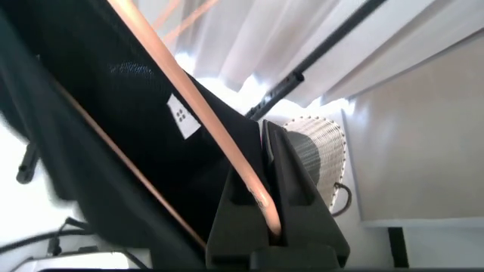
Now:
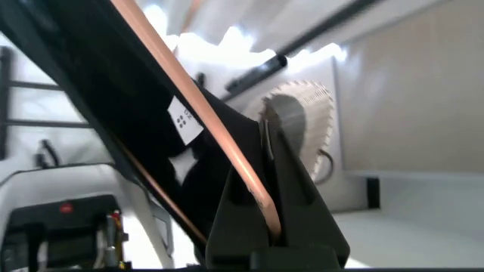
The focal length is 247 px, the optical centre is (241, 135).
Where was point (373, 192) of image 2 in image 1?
[398, 247]
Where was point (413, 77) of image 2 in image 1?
[421, 122]
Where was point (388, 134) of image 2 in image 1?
[405, 179]
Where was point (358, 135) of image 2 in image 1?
[374, 182]
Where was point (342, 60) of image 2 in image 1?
[350, 113]
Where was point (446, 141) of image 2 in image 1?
[468, 182]
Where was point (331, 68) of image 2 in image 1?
[341, 119]
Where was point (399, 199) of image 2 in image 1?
[428, 253]
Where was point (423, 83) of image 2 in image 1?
[433, 126]
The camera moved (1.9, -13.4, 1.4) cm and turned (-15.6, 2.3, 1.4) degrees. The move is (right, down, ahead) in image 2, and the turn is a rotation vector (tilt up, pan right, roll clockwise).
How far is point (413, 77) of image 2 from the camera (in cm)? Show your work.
In image 1: (421, 122)
Lens distortion: small
Without the rotation = (421, 122) rotated by (15.6, -2.3, -1.4) degrees = (414, 49)
Disparity in y = 49 − 77 = -28 px
Pixels from centre = 49 − 135 = -86 px
Depth = (focal length × move down − pixels from centre × move ahead) ÷ disparity = (247 × (-13.4) − (-86) × 1.4) ÷ (-28) = (-3309.8 − (-120.4)) ÷ (-28) = -3189.4 ÷ (-28) = 113.9 cm
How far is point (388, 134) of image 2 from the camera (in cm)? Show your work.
In image 1: (405, 179)
Lens distortion: small
Without the rotation = (405, 179) rotated by (15.6, -2.3, -1.4) degrees = (390, 107)
Disparity in y = 107 − 134 = -27 px
Pixels from centre = 107 − 135 = -28 px
Depth = (focal length × move down − pixels from centre × move ahead) ÷ disparity = (247 × (-13.4) − (-28) × 1.4) ÷ (-27) = (-3309.8 − (-39.2)) ÷ (-27) = -3270.6 ÷ (-27) = 121.1 cm
